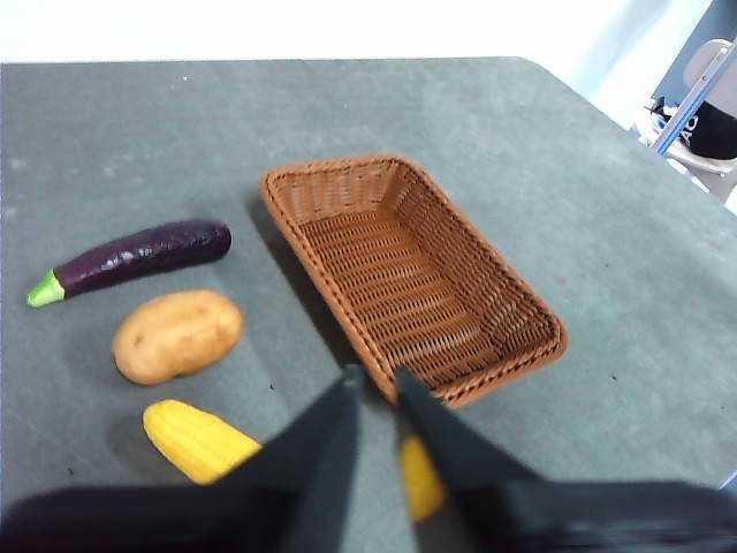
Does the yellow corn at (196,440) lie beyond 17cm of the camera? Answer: yes
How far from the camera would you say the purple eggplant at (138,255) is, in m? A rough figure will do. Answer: approx. 0.44m
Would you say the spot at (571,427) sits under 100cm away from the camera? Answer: yes
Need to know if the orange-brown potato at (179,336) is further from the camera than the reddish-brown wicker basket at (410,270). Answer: no
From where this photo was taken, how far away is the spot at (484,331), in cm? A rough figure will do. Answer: approx. 52cm
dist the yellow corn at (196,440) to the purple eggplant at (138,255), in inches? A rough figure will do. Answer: approx. 7in
